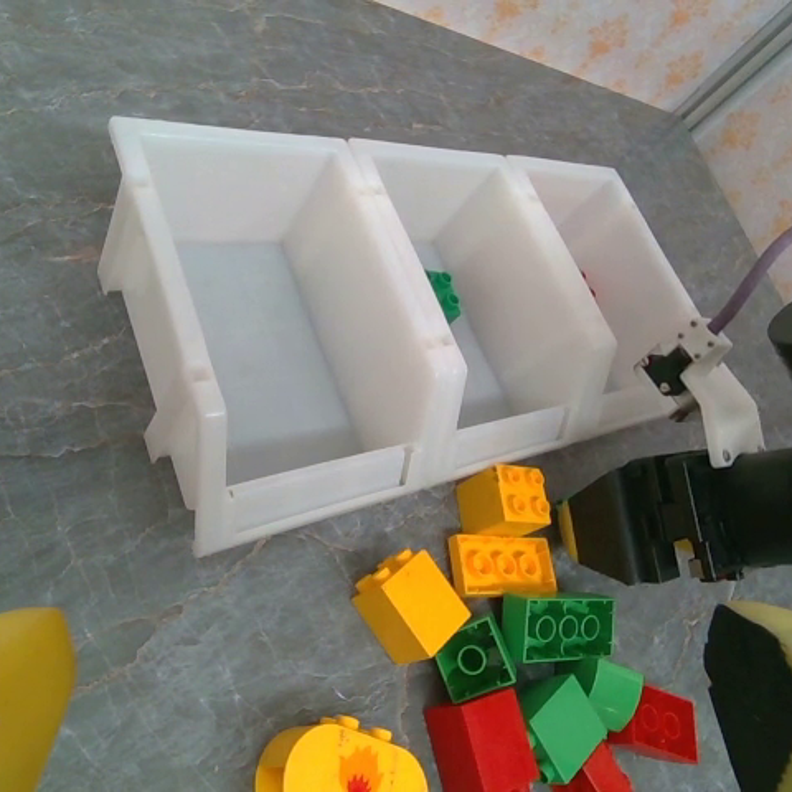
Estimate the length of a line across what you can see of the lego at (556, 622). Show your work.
Real span ≈ 3.3 cm
Opposite edges: (556, 596), (556, 662)
Apparent span = 662 - 596 = 66 px
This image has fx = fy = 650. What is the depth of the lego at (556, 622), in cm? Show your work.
Depth = focal length * real span / apparent span = 650 * 3.3 / 66 = 32.5 cm
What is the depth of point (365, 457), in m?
0.30
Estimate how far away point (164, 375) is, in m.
0.28
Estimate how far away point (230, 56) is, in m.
0.45
